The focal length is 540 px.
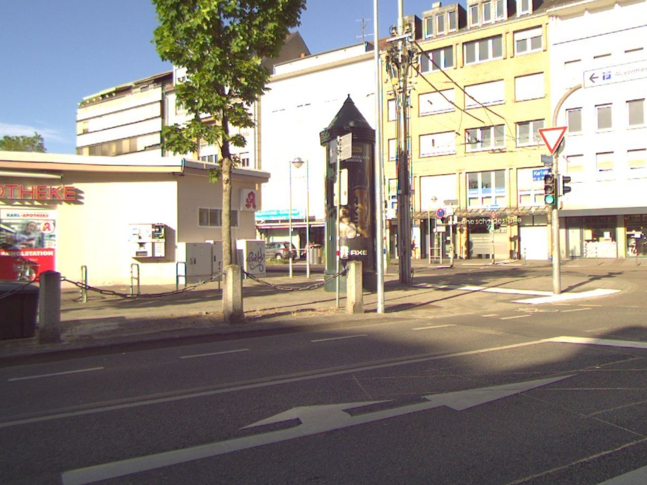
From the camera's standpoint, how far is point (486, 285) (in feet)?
52.7

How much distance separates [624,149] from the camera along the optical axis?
112ft

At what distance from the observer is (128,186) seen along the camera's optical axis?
17833 millimetres

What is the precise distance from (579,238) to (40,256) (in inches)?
1254

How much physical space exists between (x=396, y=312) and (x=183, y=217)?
382 inches

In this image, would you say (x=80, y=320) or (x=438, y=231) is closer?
(x=80, y=320)

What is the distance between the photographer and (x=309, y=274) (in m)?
21.4

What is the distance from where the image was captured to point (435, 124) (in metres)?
41.4

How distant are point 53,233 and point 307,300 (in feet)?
31.0

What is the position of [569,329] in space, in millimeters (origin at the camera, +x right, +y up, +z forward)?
(3814, -1291, 8385)

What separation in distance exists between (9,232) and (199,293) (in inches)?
269

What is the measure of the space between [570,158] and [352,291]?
3045cm

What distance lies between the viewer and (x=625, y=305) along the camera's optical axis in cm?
1170

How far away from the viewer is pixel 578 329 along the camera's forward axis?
336 inches

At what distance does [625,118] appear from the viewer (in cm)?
3427

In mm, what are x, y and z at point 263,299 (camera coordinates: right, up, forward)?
(-1421, -1287, 12890)

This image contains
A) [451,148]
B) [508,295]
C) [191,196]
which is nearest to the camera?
[508,295]

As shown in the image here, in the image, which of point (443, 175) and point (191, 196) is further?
point (443, 175)

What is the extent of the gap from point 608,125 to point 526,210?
23.9 ft

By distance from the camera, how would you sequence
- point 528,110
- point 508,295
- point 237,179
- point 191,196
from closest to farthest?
point 508,295 → point 191,196 → point 237,179 → point 528,110

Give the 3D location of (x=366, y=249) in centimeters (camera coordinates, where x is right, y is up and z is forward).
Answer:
(120, -18, 1516)

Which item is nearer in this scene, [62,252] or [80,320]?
[80,320]

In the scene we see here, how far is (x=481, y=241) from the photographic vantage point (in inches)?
1573
